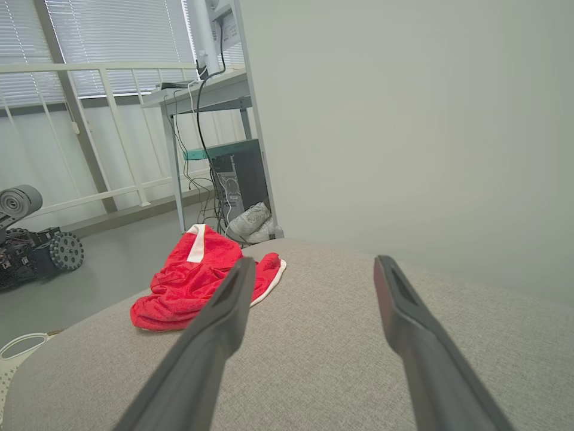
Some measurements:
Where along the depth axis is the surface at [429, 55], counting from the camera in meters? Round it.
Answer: 0.6 m
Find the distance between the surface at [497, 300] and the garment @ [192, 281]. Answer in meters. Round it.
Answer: 0.4 m
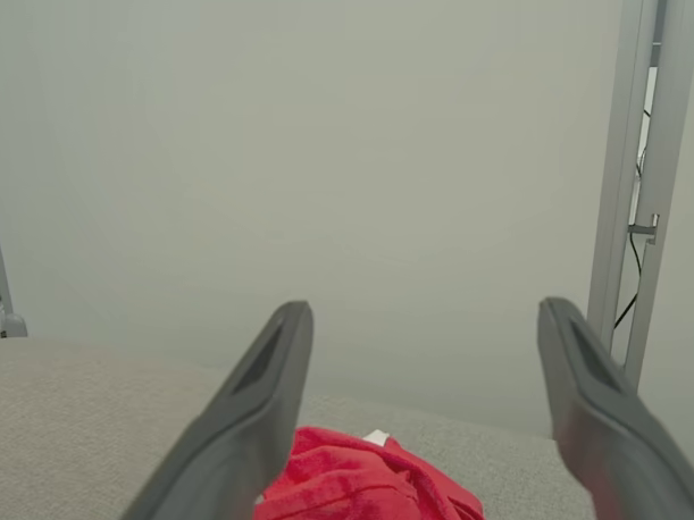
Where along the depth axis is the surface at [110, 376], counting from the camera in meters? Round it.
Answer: 0.5 m
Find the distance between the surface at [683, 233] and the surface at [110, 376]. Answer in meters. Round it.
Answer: 0.6 m
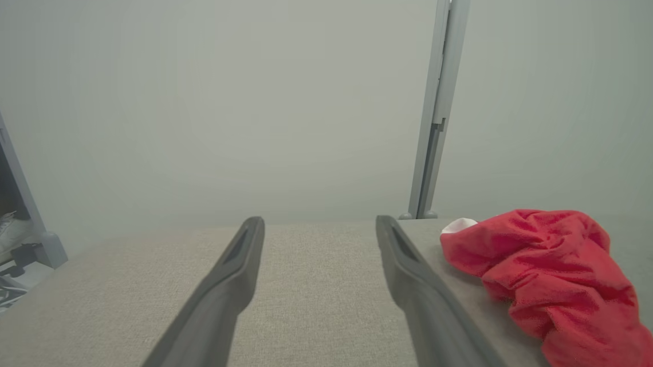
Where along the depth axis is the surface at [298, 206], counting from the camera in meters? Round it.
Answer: 0.7 m
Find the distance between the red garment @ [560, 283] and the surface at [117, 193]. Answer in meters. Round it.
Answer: 0.8 m
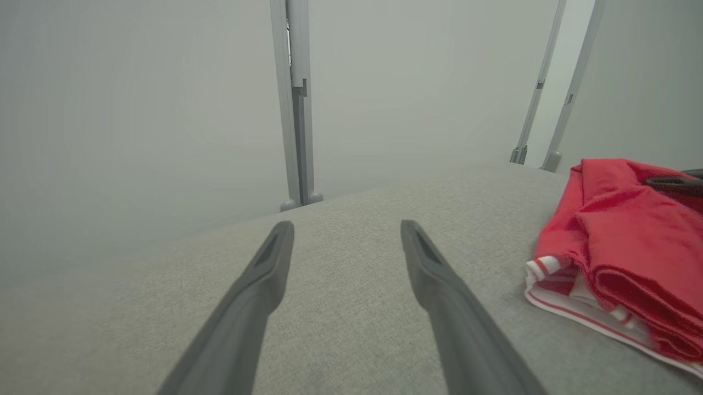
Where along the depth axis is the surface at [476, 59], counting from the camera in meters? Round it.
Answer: 0.8 m
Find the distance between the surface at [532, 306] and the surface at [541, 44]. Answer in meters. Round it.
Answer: 1.2 m
